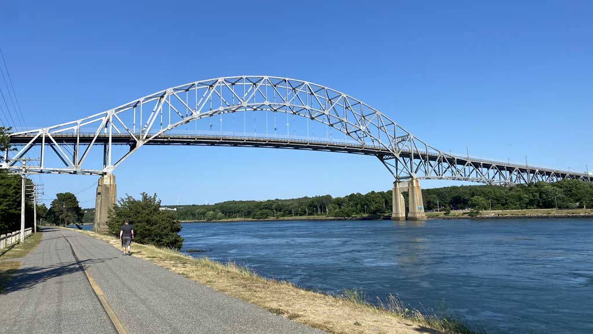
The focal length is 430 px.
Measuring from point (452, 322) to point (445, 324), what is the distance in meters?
1.10

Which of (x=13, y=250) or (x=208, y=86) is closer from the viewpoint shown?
(x=13, y=250)

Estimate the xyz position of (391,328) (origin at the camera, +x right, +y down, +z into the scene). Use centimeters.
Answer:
(193, 327, 862)

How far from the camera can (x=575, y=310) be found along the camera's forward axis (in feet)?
49.5

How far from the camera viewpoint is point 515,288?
19.0 m

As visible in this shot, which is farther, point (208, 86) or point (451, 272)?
point (208, 86)

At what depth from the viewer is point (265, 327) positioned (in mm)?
8008

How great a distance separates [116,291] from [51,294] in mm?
1693

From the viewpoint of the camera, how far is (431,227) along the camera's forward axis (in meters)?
75.5

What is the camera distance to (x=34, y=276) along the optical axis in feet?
47.5

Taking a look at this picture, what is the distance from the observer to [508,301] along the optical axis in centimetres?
1647

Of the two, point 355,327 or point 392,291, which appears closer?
point 355,327

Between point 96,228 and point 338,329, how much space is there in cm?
5443

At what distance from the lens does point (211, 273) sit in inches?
588

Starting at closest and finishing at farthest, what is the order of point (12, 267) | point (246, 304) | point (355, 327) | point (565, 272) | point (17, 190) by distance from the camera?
point (355, 327) → point (246, 304) → point (12, 267) → point (565, 272) → point (17, 190)

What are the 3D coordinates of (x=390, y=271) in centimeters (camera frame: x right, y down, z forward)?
(549, 610, 2483)

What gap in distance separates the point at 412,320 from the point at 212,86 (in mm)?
70842

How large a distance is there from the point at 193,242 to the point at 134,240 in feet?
80.7

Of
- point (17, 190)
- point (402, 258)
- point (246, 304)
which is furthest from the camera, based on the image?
point (17, 190)

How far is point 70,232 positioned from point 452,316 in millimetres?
51497

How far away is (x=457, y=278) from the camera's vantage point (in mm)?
22141

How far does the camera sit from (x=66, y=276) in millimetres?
14297

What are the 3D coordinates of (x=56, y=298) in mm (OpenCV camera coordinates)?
(-5978, 3281, 10594)
